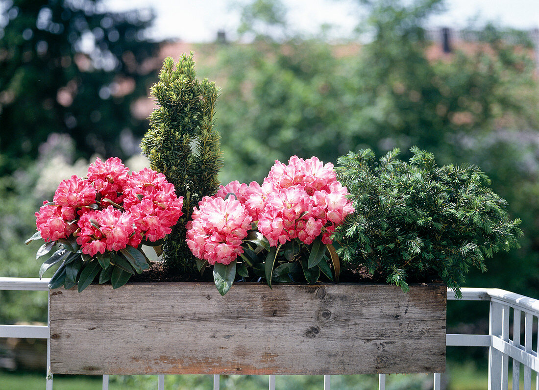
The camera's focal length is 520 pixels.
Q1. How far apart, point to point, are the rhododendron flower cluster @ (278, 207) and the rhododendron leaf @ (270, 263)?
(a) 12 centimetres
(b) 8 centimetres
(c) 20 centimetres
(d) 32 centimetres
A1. a

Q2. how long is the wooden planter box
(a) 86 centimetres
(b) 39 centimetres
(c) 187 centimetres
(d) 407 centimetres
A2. a

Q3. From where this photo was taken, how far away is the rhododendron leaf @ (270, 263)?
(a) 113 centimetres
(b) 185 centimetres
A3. a

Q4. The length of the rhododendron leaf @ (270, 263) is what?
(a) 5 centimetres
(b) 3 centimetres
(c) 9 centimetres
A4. c

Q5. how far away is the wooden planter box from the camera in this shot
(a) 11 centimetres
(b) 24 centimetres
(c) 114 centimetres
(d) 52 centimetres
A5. c

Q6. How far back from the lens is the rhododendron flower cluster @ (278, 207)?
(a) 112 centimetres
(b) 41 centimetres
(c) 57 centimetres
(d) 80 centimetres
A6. a

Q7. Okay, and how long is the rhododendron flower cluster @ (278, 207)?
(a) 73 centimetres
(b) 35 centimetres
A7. b

